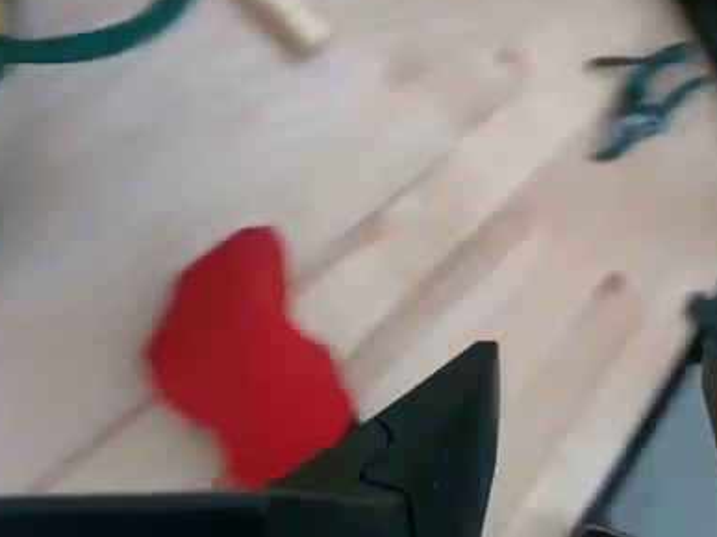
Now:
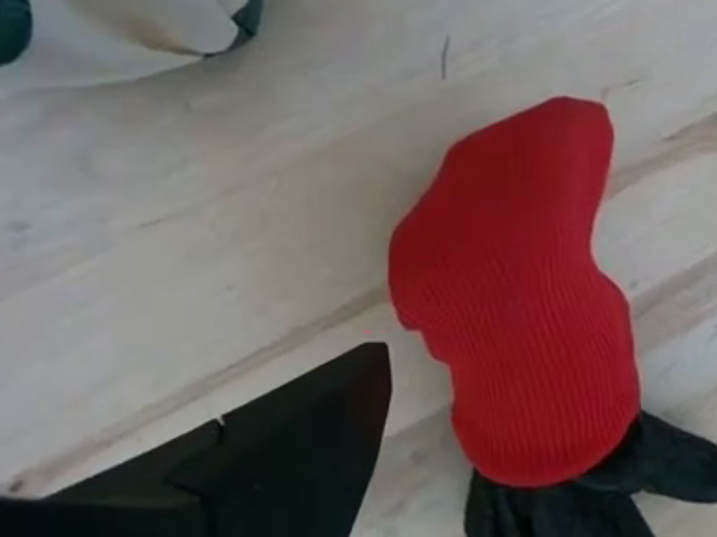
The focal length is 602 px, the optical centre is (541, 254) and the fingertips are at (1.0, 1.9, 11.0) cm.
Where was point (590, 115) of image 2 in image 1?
[269, 236]
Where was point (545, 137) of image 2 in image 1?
[240, 255]
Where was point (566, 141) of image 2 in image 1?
[254, 254]
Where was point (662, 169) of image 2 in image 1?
[339, 262]
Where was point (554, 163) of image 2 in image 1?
[251, 268]
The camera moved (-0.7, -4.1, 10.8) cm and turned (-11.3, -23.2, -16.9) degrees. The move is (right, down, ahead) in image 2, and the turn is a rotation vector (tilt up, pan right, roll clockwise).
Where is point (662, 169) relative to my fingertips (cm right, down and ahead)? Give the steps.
Same point in image 1: (339, 262)
Lens distortion: small
With the camera's turn undone = (339, 262) rotated by (11.3, 23.2, 16.9) degrees = (609, 122)
Parallax in x = 609 - 662 = -53 px
Pixels from centre = 609 - 541 = 68 px
Depth = (focal length * move right - pixels from centre * move ahead) / parallax = (602 * (-0.7) - 68 * 10.8) / (-53) = (-421.4 - 734.4) / (-53) = -1155.8 / (-53) = 21.8 cm
Right of the camera = (x - centre x) * depth / focal length = (662 - 541) * 21.8 / 602 = 4.4 cm
Down from the camera = (y - centre y) * depth / focal length = (169 - 254) * 21.8 / 602 = -3.1 cm
Offset = (right, down, depth) - fingertips = (4.4, -3.1, 21.8) - (1.0, 1.9, 11.0) = (3.4, -5.0, 10.8) cm
Between the fingers? no
